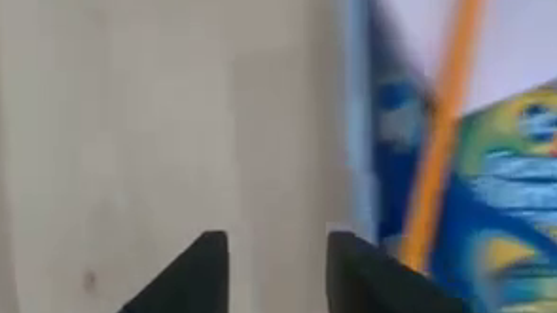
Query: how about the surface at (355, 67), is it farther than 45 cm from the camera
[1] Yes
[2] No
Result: 2
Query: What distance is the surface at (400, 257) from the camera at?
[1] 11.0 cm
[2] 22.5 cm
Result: 2
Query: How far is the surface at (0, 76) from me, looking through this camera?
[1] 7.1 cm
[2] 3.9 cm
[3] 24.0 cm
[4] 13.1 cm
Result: 3
